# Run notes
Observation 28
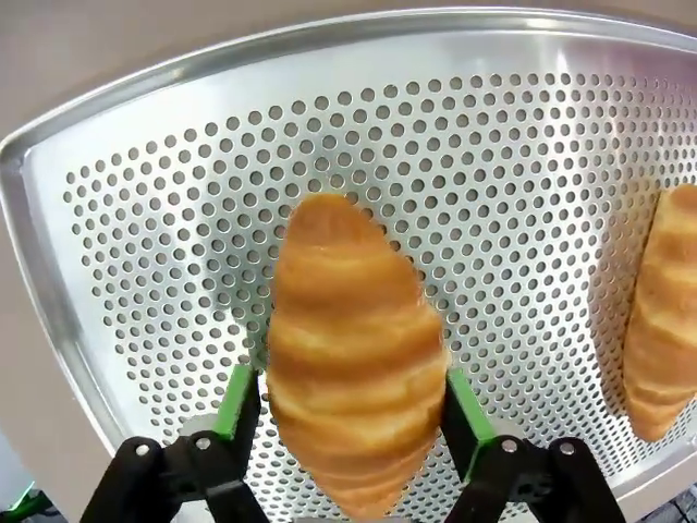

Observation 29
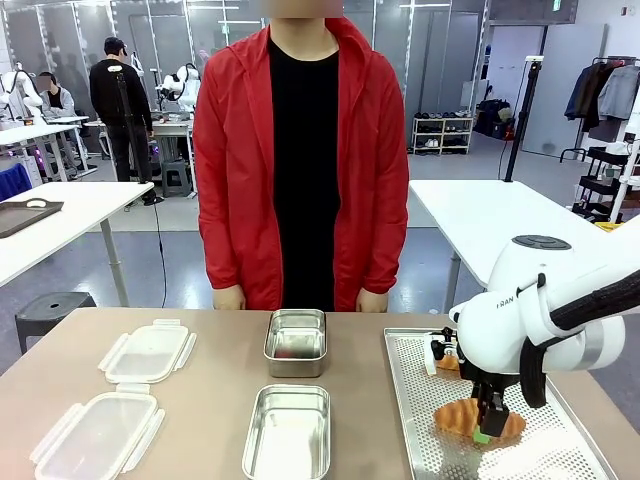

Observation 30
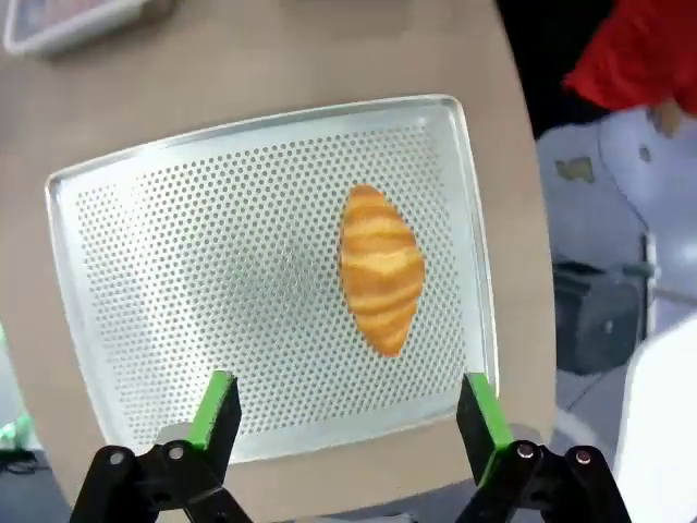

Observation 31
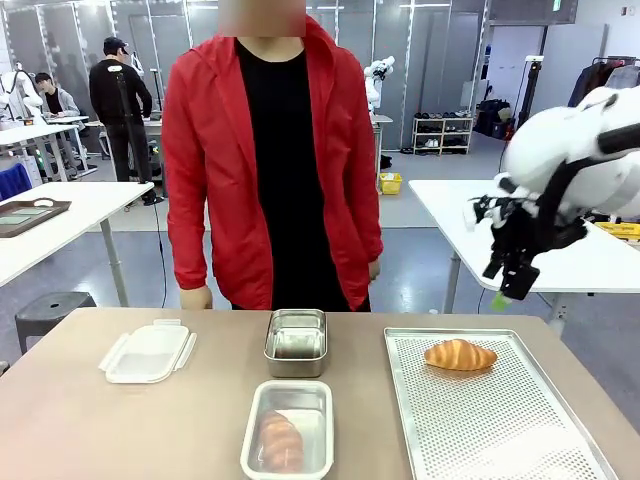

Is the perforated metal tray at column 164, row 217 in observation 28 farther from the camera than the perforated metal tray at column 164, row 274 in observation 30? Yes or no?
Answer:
No
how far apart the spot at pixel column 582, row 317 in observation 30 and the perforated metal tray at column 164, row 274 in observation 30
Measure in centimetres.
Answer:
100.0
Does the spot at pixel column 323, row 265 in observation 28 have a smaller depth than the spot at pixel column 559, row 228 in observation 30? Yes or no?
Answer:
Yes
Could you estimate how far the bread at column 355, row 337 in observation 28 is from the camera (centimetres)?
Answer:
11.1
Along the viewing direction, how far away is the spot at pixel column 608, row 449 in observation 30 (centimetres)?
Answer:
150.9
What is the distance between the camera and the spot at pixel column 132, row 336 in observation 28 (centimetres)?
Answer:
15.1
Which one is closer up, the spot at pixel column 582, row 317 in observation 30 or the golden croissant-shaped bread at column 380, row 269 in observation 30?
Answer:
golden croissant-shaped bread at column 380, row 269 in observation 30
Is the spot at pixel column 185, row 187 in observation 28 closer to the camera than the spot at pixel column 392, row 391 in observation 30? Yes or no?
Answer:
Yes
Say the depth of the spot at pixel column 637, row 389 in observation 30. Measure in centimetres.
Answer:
42.6
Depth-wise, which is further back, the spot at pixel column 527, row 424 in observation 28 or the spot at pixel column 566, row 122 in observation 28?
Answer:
spot at pixel column 527, row 424 in observation 28
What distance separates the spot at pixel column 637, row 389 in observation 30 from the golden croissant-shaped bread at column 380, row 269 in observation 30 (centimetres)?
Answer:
43.0
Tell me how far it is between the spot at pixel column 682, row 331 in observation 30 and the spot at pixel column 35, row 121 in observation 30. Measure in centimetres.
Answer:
87.3
